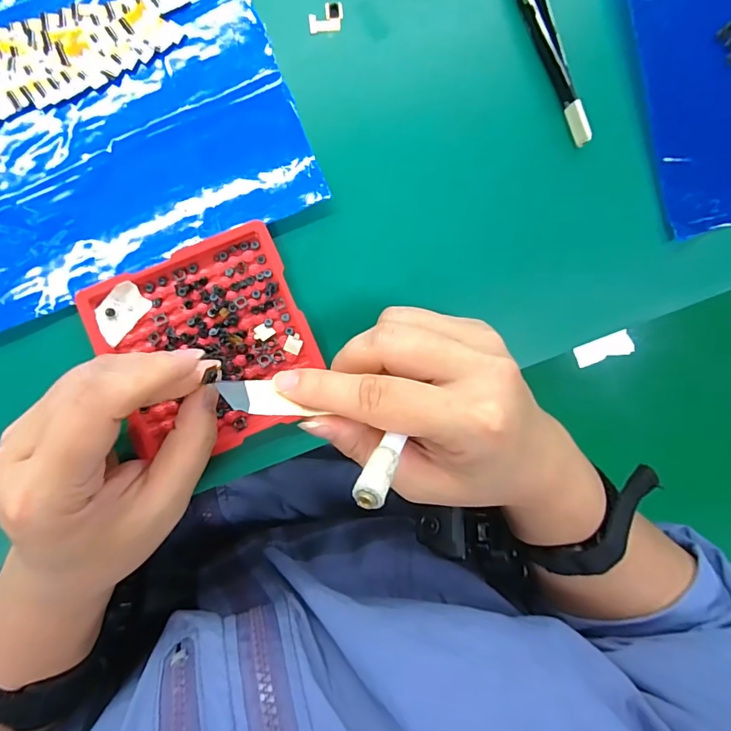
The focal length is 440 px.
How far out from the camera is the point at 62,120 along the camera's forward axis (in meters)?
0.20

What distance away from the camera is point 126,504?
162mm

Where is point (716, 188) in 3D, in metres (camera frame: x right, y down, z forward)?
(0.189, -0.097, 0.249)

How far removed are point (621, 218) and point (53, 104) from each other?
0.30 meters

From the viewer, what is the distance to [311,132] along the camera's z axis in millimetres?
221

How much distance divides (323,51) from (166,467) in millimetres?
218

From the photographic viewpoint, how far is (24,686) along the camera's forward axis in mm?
196

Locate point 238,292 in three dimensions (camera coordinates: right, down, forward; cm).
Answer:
(-6.6, -3.8, 21.8)

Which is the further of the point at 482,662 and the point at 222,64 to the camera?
the point at 222,64

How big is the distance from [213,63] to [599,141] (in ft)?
0.69

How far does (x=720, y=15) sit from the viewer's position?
0.24 meters

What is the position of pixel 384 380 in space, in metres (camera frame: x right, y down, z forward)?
(0.006, 0.005, 0.166)

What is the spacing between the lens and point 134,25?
0.20 metres

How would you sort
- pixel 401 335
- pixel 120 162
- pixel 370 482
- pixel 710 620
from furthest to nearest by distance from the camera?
pixel 710 620 > pixel 120 162 > pixel 401 335 > pixel 370 482

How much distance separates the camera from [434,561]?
274 millimetres

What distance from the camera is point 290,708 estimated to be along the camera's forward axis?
18.2 cm

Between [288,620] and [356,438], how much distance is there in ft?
0.33

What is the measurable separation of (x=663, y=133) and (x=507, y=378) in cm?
18.0

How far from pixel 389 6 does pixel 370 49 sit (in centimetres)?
2.5

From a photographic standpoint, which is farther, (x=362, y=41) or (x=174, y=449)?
(x=362, y=41)

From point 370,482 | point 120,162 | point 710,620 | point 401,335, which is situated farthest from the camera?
point 710,620

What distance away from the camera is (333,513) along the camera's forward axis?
302 millimetres
